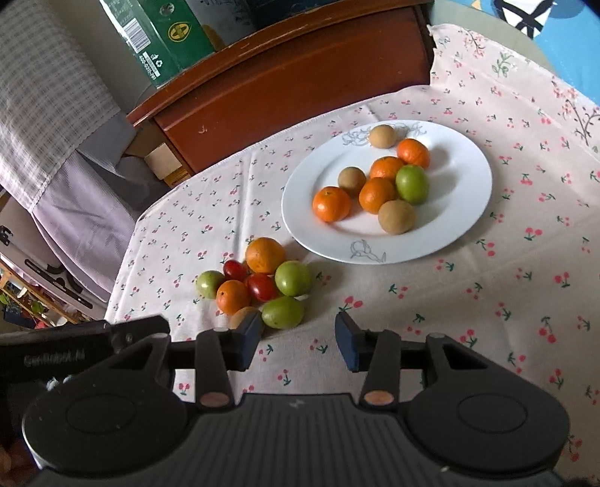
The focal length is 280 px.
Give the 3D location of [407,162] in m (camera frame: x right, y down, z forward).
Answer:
(0.100, -0.081, 0.229)

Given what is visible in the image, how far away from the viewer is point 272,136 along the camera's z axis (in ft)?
1.35

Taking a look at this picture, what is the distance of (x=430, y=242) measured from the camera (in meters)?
0.18

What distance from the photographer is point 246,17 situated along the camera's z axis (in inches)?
16.88

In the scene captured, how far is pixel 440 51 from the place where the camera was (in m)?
0.28

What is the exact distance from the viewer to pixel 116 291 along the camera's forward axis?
353 mm

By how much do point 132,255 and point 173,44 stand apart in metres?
0.33

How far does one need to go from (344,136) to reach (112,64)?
2.433 feet

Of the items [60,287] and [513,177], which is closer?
[513,177]

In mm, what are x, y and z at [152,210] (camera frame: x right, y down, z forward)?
(-269, -77, 468)

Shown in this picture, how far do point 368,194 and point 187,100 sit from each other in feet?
1.04

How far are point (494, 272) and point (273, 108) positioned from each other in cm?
36.5

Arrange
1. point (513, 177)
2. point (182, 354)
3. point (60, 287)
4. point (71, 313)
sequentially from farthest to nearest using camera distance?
1. point (71, 313)
2. point (60, 287)
3. point (513, 177)
4. point (182, 354)

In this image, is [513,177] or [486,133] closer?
[513,177]

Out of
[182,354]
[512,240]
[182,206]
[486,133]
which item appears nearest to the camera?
[182,354]

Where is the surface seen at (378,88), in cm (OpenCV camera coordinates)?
(12.4, -24.9, 35.9)

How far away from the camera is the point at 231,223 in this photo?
324mm

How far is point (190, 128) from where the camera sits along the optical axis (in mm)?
390

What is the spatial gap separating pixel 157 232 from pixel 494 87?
504mm

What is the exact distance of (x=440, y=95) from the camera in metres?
0.32

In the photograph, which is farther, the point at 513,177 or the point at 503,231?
the point at 513,177

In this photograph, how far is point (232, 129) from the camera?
0.40m

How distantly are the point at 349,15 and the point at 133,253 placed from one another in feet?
1.56
